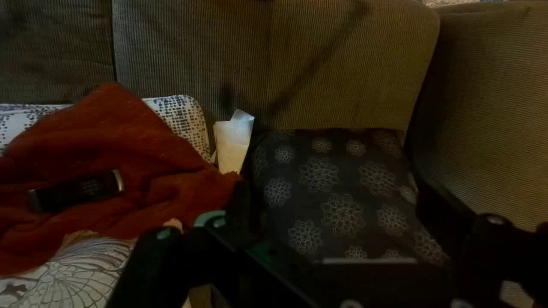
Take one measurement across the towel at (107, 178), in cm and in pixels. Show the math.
True size: about 29.6 cm
Edges: (86, 96), (123, 238)
Size in pixels = sqrt((123 - 86)^2 + (238 - 96)^2) = 147 px
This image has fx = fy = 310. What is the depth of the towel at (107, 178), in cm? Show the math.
Depth = focal length * true size / size in pixels = 310 * 29.6 / 147 = 62.4 cm
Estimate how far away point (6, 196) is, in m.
0.566
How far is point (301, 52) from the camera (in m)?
0.788
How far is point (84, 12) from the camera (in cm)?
67.8
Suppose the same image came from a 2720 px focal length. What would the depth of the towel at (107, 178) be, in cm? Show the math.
Depth = focal length * true size / size in pixels = 2720 * 29.6 / 147 = 547.7 cm
